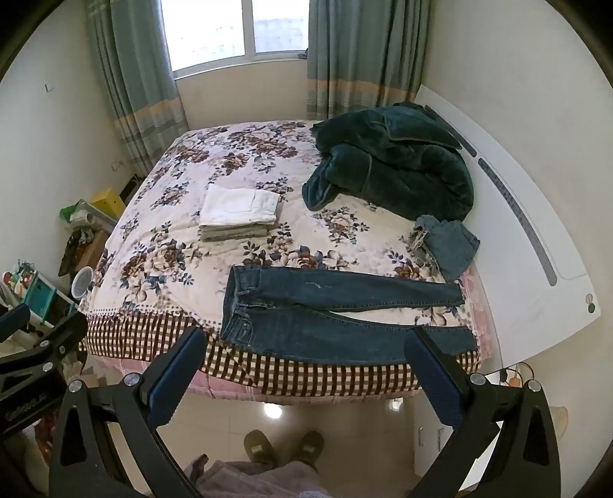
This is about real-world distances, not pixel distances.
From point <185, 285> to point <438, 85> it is 194.5 cm.
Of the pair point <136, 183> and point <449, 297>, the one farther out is point <136, 183>.
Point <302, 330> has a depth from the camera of 75.0 cm.
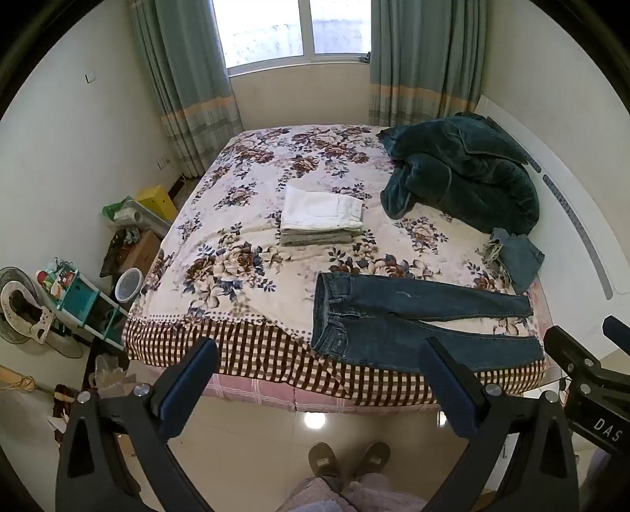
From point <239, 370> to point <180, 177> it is 229.7 cm.
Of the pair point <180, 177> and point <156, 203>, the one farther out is point <180, 177>.
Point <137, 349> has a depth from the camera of 75.2 cm.
